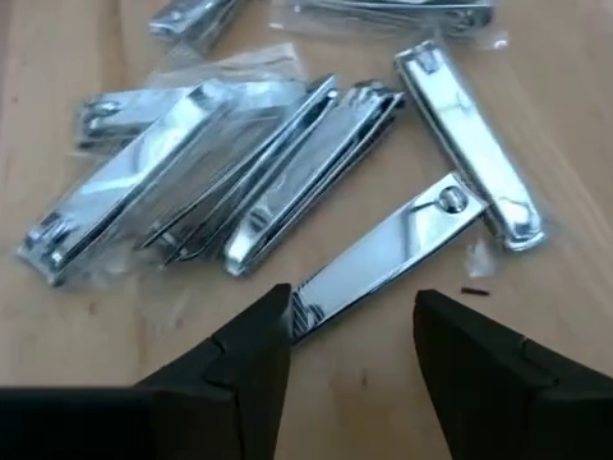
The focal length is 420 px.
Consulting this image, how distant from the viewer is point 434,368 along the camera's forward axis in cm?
9.0

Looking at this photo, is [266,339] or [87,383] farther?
[87,383]

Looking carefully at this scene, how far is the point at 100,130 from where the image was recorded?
0.440ft

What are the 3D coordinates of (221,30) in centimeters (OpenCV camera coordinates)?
(-3.1, -7.2, 14.9)

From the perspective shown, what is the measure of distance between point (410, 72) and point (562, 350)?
87mm

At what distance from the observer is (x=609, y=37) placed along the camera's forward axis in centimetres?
13.2

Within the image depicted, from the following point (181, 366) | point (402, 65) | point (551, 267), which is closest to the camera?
point (181, 366)

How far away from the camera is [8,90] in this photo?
15.0cm

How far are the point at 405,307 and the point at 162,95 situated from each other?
0.10m

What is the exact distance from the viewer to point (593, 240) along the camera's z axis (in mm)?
107

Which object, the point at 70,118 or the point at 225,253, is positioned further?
the point at 70,118

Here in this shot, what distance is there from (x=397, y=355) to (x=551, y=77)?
98 mm

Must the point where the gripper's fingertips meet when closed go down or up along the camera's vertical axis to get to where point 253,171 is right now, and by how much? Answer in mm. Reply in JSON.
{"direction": "up", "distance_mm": 36}

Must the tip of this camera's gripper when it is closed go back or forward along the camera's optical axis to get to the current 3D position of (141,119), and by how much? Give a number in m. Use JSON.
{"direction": "forward", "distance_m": 0.022}

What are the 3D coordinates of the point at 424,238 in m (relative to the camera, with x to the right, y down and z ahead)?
(0.031, 0.002, 0.108)

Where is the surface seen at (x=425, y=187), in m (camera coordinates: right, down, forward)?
(0.035, -0.012, 0.120)

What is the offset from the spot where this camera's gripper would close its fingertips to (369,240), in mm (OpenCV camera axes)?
(5, -16, 0)

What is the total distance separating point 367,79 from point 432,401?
96mm

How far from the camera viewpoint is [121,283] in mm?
116

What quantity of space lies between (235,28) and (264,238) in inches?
3.34

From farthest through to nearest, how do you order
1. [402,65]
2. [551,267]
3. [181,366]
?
[402,65]
[551,267]
[181,366]

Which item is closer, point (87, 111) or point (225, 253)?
point (225, 253)

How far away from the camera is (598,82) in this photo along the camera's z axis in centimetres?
12.5

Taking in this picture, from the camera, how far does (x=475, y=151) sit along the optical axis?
4.52 inches

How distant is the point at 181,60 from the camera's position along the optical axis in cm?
14.4

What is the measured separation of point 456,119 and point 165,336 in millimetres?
101

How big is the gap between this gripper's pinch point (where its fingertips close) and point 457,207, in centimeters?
3.9
